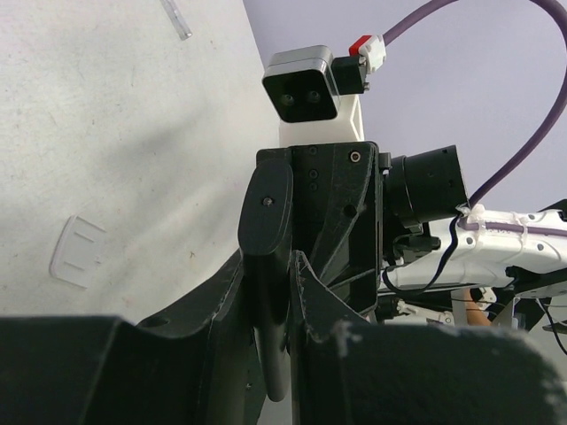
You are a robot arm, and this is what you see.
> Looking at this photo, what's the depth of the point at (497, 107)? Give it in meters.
0.643 m
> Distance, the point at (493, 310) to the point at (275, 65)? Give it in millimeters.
770 mm
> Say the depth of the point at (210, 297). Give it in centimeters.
9.0 cm
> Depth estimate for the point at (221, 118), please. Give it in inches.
19.4 in
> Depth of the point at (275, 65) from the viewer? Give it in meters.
0.209 m
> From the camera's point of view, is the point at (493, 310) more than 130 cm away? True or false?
False
